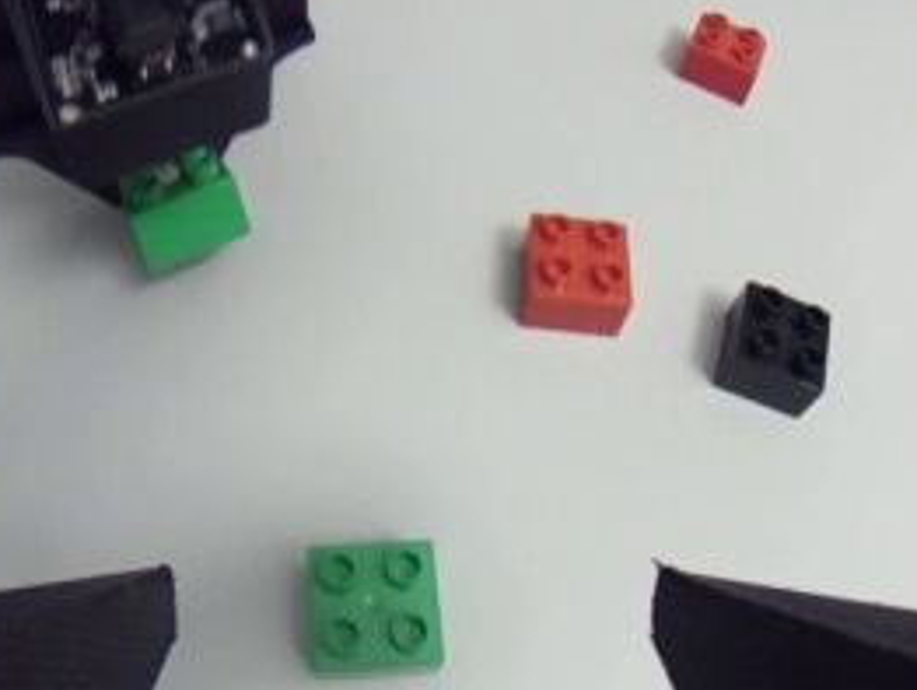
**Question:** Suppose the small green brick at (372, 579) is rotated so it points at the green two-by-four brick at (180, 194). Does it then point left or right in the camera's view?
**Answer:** left

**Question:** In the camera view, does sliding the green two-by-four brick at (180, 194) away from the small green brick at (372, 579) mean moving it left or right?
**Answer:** left

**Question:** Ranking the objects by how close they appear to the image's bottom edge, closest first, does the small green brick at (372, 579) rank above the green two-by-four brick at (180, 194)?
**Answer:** yes

